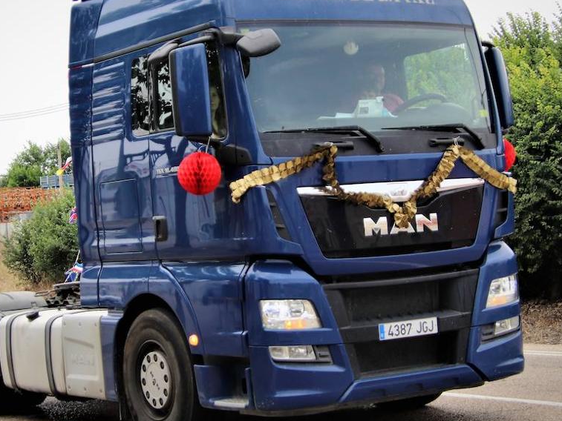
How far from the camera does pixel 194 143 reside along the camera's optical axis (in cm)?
767

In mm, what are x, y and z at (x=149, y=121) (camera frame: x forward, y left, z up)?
(8226, 960, 648)

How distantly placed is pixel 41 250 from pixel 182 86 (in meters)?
19.7

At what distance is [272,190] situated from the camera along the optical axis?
7.24 m

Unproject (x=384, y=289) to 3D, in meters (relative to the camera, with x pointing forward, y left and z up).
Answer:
(7.59, -0.69, -0.53)

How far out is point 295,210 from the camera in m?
7.27

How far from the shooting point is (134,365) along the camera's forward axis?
327 inches

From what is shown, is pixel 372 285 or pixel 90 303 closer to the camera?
pixel 372 285

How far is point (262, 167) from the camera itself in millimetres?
7270

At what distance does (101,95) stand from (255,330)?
2677mm

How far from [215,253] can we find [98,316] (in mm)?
1665

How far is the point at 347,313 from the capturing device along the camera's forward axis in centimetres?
739

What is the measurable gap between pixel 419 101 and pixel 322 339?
190 centimetres

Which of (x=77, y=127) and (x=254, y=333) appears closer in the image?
(x=254, y=333)

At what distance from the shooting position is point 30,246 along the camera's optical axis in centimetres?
2680

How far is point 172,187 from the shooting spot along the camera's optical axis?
8.00 metres

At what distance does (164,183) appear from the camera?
8.09m

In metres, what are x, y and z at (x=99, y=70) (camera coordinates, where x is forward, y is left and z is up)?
(8.93, 1.45, 1.12)

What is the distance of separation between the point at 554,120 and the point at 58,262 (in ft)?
47.0

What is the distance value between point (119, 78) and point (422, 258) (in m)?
2.76

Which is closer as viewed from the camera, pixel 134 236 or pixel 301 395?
pixel 301 395
